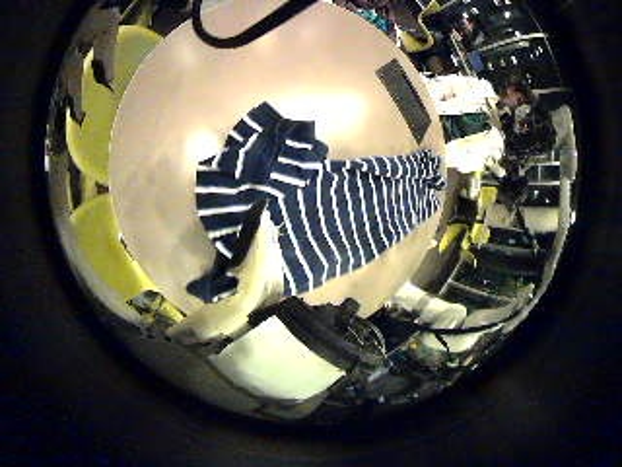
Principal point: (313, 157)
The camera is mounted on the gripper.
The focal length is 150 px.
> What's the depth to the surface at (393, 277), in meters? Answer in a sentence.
The surface at (393, 277) sits 0.306 meters from the camera.
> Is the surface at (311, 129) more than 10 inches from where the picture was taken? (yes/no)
No.
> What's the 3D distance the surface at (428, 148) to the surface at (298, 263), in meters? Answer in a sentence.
The surface at (428, 148) and the surface at (298, 263) sit about 0.449 meters from each other.
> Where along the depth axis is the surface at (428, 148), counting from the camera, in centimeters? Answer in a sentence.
The camera is separated from the surface at (428, 148) by 36.9 centimeters.
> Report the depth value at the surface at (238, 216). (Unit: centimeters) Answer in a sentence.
The z-distance from the camera to the surface at (238, 216) is 16.7 centimeters.
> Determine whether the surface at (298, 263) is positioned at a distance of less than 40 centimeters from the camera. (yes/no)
Yes.
